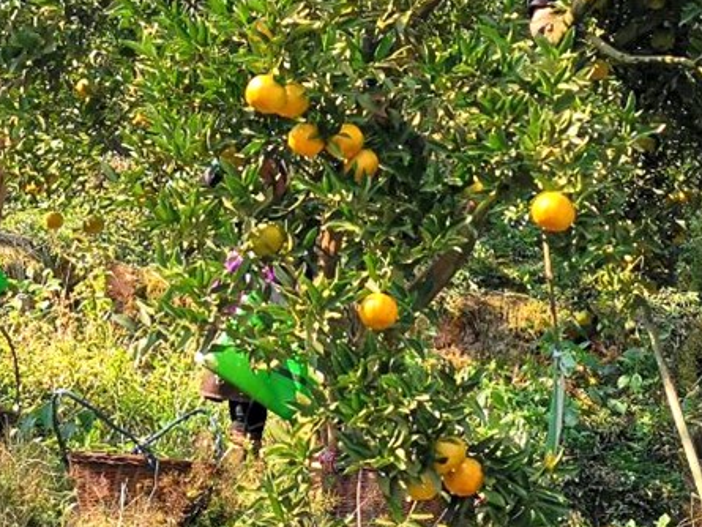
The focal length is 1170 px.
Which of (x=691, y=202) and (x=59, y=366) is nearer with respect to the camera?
(x=691, y=202)

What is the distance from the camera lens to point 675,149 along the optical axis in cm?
368

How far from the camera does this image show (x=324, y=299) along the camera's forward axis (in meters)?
2.24

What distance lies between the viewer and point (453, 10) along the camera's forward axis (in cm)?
321

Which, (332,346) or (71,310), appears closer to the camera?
(332,346)

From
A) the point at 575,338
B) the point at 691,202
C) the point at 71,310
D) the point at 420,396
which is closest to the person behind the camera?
the point at 420,396

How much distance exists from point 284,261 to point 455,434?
18.6 inches

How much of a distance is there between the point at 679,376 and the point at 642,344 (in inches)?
9.5

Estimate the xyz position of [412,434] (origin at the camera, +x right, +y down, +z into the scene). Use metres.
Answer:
(0.11, 0.32, 2.21)

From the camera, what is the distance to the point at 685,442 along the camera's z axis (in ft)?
12.8

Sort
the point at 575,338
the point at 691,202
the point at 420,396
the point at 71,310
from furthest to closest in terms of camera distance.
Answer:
the point at 71,310
the point at 575,338
the point at 691,202
the point at 420,396

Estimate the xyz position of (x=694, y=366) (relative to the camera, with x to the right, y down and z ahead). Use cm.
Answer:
(182, 54, 630)

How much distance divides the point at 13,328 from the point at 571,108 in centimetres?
399

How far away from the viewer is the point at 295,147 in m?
2.24

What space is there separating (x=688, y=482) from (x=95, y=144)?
323 centimetres

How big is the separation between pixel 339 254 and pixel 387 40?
436 millimetres

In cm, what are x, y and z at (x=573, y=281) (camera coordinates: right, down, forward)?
(77, 6, 409)

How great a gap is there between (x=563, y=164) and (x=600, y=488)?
134 inches

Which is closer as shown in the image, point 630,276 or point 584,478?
point 630,276

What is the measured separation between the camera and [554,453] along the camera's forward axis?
8.61ft

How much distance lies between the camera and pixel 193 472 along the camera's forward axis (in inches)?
162

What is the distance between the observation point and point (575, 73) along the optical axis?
7.96 ft

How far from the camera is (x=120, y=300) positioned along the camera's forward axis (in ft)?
21.0
